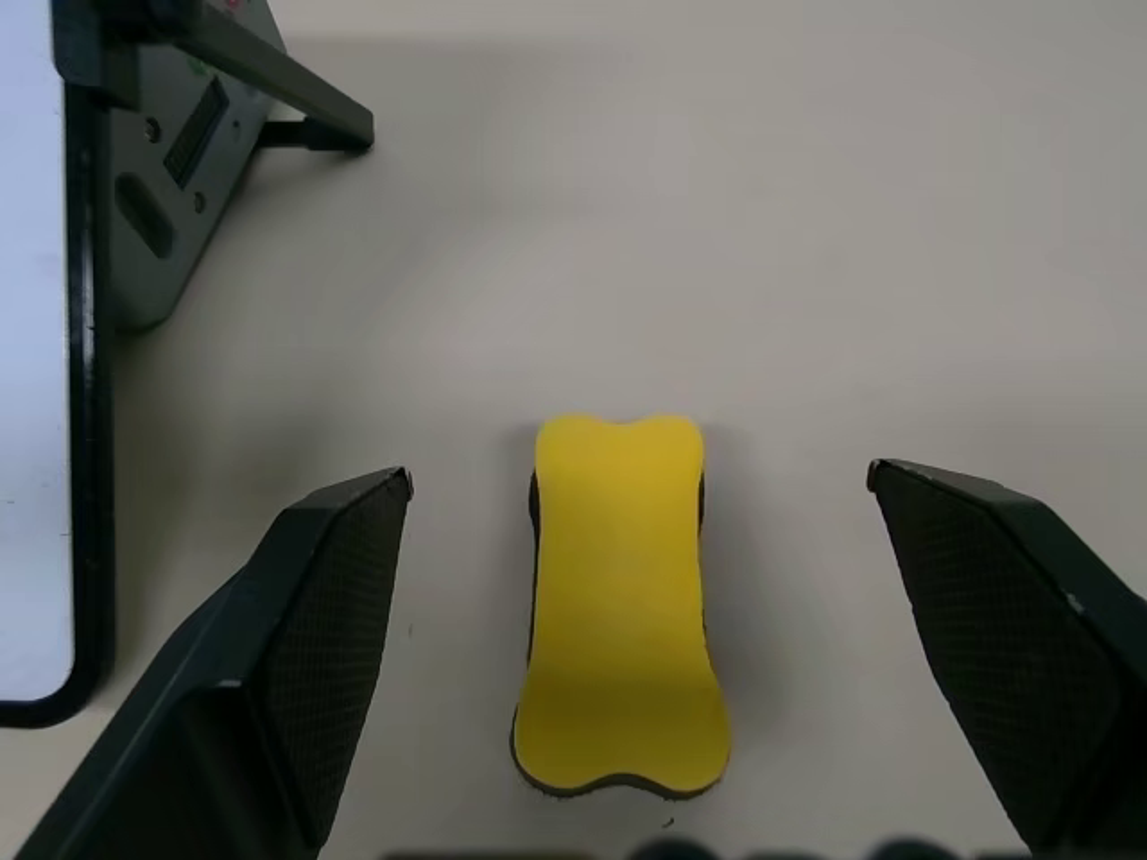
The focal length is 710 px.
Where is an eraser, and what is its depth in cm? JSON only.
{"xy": [619, 599], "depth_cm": 13.0}
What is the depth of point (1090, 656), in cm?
6.1
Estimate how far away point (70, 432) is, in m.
0.125
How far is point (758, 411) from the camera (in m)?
0.168
